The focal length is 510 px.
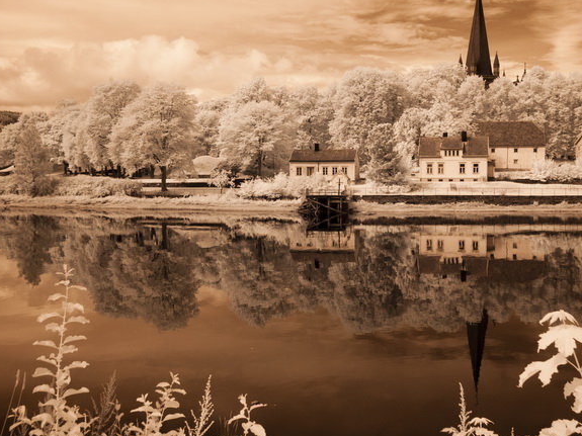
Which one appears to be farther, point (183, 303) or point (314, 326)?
point (183, 303)

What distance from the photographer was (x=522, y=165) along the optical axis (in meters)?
61.4

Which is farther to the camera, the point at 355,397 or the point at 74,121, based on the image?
the point at 74,121

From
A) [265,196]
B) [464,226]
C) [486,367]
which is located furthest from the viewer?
[265,196]

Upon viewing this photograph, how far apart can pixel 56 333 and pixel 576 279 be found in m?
21.0

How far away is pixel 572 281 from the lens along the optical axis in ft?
72.6

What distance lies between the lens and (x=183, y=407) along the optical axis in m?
12.0

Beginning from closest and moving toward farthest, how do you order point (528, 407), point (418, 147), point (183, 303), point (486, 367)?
point (528, 407)
point (486, 367)
point (183, 303)
point (418, 147)

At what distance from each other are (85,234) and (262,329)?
2543 cm

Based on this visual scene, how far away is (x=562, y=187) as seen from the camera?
167ft

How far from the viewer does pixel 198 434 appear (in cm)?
528

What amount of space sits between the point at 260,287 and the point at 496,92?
62305 mm

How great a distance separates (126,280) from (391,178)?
33870 millimetres

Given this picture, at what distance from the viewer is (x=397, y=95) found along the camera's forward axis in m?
70.3

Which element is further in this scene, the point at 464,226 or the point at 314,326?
the point at 464,226

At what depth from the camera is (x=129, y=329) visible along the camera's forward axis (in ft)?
58.3

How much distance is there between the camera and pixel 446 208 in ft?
156

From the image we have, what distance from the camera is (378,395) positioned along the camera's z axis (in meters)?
12.1

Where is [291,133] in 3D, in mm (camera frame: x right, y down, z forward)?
(57, -11121, 67000)

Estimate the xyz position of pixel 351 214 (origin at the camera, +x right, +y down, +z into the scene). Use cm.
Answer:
(582, -30, 4868)

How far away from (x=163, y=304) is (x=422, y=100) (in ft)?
194

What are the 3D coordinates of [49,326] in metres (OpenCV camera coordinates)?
(-2.23, 1.00, 4.99)

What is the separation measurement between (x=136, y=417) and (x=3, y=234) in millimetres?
32595
